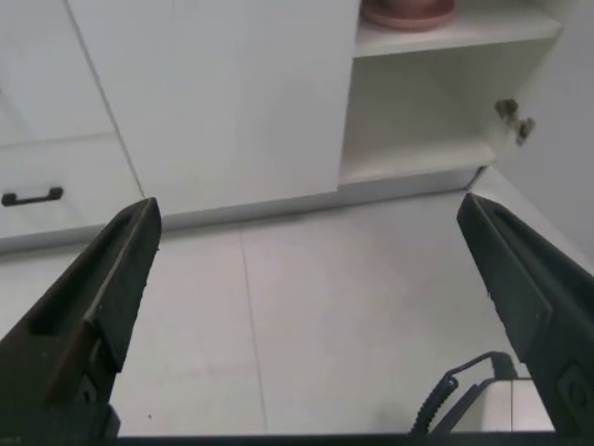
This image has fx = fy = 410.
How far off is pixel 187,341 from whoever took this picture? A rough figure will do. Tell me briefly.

Somewhere near 0.75 meters.

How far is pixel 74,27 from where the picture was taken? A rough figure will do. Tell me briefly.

0.52 meters.

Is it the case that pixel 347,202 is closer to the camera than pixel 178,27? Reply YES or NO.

NO

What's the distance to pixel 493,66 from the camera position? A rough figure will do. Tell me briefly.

Depth: 0.87 meters.

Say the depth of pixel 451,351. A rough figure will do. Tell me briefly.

Maybe 0.75 meters.

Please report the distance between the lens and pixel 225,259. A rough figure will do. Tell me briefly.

Depth: 0.88 meters.

